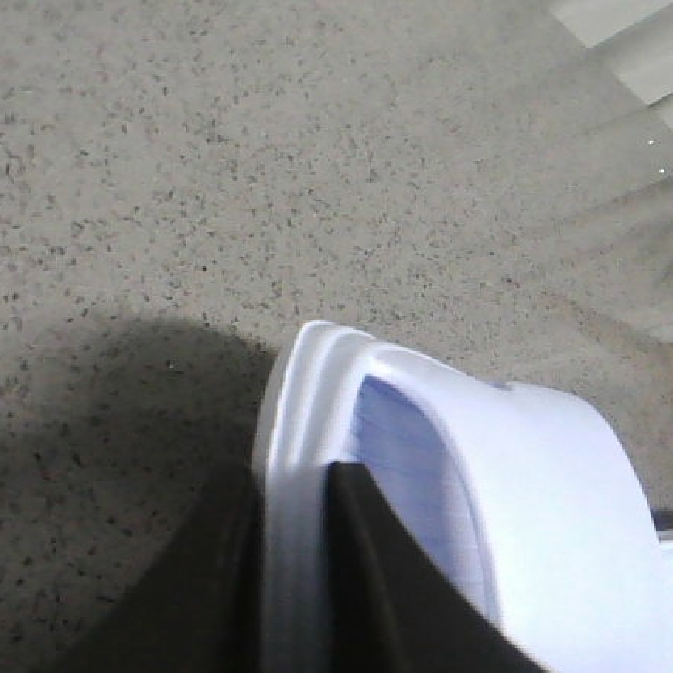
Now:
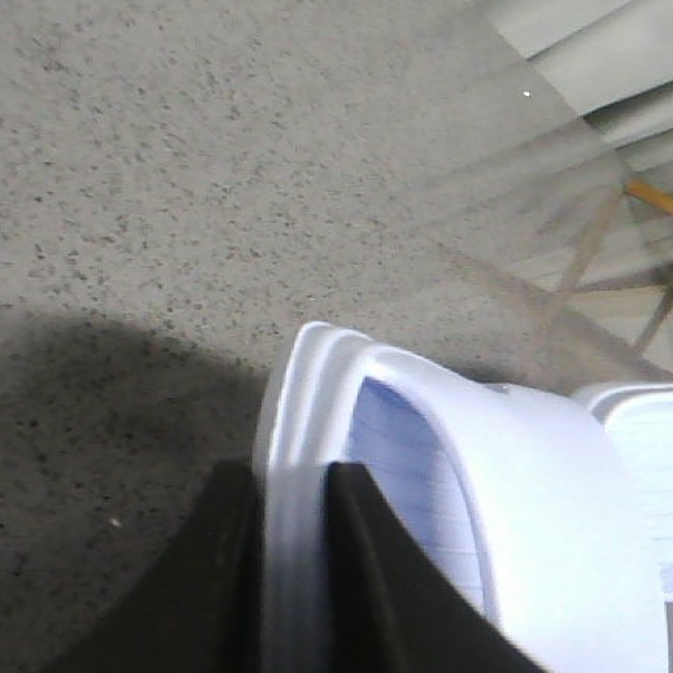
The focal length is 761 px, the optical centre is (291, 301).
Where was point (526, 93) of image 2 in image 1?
[650, 141]
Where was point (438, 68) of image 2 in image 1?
[562, 119]
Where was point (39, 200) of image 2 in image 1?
[203, 269]
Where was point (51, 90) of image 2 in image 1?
[213, 161]
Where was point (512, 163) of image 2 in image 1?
[637, 213]
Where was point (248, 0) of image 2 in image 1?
[384, 63]
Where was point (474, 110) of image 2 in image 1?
[597, 160]
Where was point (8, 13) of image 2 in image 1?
[176, 89]
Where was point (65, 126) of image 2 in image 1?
[225, 195]
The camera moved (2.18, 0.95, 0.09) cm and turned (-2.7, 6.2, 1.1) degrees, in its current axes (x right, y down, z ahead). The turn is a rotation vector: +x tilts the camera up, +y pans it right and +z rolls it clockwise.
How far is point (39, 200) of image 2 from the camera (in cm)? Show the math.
Match in image 1: (203, 269)
Lens distortion: small
With the camera's turn undone = (203, 269) rotated by (2.7, -6.2, -1.1) degrees = (117, 235)
Disparity in x = 117 - 39 = 78 px
Pixels from centre = 117 - 291 = -174 px
Depth = (focal length * move right - pixels from centre * move ahead) / disparity = (761 * 2.18 - (-174) * 0.09) / 78 = (1658.98 - (-15.66)) / 78 = 1674.64 / 78 = 21.5 cm
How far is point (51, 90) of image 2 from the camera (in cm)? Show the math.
Match in image 1: (213, 161)
Lens distortion: small
With the camera's turn undone = (213, 161) rotated by (2.7, -6.2, -1.1) degrees = (124, 123)
Disparity in x = 124 - 51 = 73 px
Pixels from centre = 124 - 291 = -167 px
Depth = (focal length * move right - pixels from centre * move ahead) / disparity = (761 * 2.18 - (-167) * 0.09) / 73 = (1658.98 - (-15.03)) / 73 = 1674.01 / 73 = 22.9 cm
